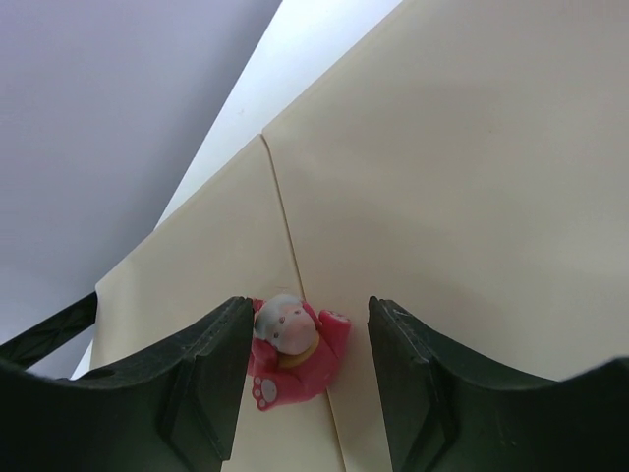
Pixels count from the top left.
measured fingertip distance to the pink toy = 2.4 centimeters
